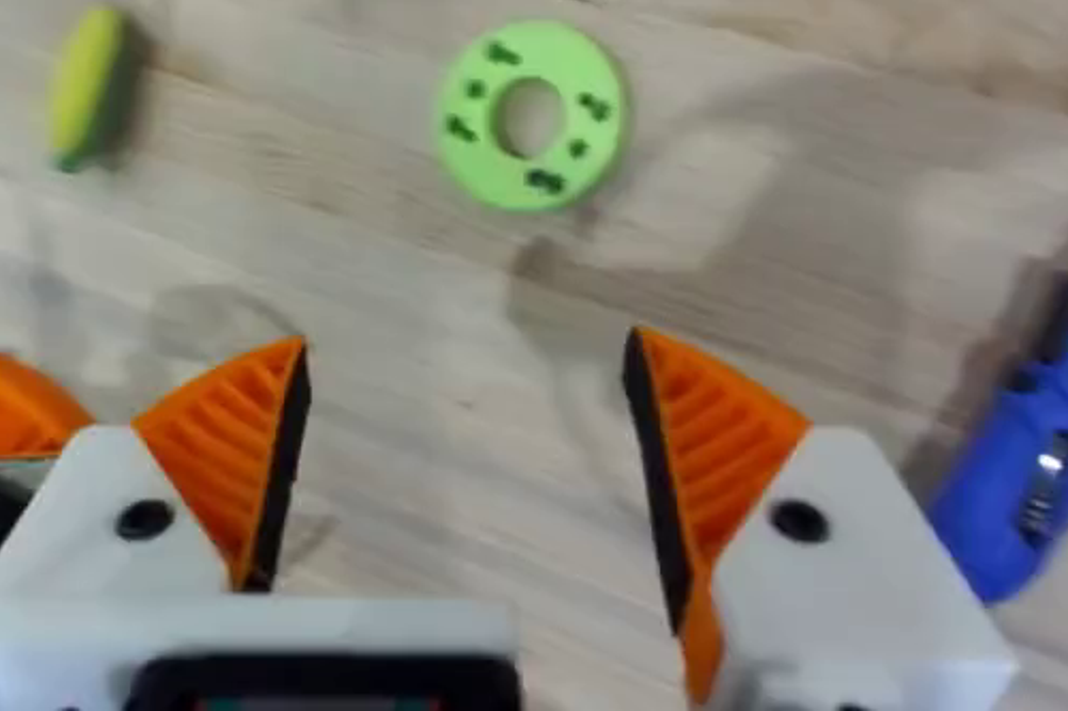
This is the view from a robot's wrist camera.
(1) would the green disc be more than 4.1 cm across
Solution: yes
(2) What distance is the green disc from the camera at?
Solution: around 35.7 cm
